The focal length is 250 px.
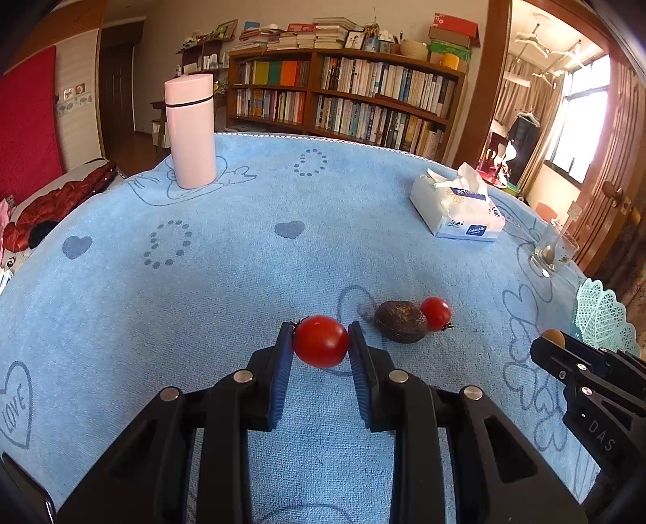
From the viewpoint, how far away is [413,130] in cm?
104.6

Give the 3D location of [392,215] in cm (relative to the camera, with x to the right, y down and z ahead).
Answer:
(9.2, -6.5, 30.5)

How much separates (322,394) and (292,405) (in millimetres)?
21

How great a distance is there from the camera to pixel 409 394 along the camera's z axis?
6.5 centimetres

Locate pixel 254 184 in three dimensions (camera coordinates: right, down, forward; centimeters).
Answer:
(-8.9, -11.1, 31.8)

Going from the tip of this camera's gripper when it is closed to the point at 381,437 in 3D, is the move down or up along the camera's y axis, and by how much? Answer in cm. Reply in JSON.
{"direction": "down", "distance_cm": 7.4}

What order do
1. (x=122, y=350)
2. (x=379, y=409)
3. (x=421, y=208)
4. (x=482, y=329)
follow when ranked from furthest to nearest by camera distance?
1. (x=421, y=208)
2. (x=482, y=329)
3. (x=122, y=350)
4. (x=379, y=409)

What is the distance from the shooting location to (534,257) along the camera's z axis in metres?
0.295

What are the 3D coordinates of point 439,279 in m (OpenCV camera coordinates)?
(0.121, 0.014, 0.231)

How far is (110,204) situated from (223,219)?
14.8 cm

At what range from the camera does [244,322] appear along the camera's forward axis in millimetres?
173

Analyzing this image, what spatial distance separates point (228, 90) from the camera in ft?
4.834

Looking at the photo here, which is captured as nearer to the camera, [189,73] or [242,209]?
[242,209]

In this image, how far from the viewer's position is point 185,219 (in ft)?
0.772

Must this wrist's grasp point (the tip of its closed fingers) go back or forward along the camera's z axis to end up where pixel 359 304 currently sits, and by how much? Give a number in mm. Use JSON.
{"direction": "forward", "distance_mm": 71}

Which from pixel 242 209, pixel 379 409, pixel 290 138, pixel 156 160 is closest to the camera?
pixel 379 409

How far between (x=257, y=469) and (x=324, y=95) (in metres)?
1.570

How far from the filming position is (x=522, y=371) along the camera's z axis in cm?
16.1

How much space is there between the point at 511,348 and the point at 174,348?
11.48 inches

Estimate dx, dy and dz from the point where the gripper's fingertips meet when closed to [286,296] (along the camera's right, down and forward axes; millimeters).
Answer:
(-27, -10, 65)

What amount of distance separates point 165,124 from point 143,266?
2.934 meters

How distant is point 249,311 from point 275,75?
175.5 centimetres

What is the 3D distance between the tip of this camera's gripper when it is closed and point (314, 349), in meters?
0.023

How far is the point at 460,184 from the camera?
293mm

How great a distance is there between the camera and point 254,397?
2.72 inches

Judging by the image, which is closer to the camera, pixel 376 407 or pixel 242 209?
pixel 376 407

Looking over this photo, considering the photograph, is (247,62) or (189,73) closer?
(247,62)
